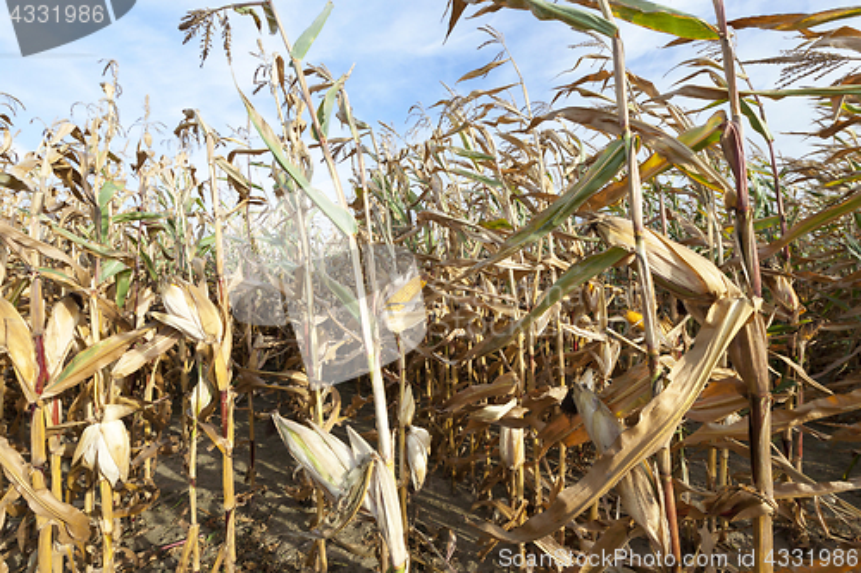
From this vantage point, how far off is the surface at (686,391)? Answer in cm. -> The depth is 68.1 cm.
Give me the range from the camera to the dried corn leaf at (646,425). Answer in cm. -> 68.3 cm from the camera.
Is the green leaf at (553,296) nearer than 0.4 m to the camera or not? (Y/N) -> N
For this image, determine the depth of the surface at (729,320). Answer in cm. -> Estimated at 68.6 cm.
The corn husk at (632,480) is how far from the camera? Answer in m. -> 0.738 m or so.
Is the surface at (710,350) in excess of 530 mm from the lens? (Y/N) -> Y
